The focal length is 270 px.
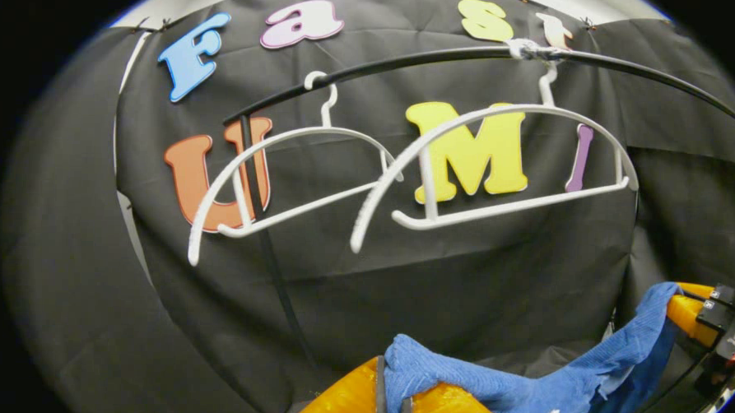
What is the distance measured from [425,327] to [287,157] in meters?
0.633

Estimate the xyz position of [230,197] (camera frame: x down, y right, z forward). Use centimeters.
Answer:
(-3.6, -31.7, 55.5)

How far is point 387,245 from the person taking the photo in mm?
609

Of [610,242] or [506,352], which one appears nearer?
[610,242]

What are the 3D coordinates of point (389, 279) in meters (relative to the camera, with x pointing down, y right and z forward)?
(0.203, 0.053, 0.624)

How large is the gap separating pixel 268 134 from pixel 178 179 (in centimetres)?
26.1

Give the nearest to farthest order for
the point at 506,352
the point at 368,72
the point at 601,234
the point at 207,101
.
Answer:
1. the point at 368,72
2. the point at 207,101
3. the point at 601,234
4. the point at 506,352

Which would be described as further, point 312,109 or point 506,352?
point 506,352

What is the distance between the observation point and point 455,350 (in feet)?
2.362

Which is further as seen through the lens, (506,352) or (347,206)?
(506,352)

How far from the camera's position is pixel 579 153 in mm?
611

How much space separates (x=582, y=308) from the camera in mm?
639

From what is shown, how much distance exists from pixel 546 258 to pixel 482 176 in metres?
0.382

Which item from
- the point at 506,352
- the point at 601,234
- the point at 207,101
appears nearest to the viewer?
the point at 207,101

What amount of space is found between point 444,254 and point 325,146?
413 millimetres

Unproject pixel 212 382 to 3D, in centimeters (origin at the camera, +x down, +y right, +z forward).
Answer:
(61.7, -54.7, 56.5)

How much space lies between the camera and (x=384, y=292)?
63.0 cm

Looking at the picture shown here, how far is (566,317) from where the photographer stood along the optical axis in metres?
0.663

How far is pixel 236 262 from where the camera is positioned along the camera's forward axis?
0.582 m

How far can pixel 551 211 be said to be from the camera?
0.642m

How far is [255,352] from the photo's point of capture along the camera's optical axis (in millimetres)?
653

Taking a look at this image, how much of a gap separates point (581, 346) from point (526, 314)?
33.7 cm

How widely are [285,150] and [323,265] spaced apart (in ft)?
1.039
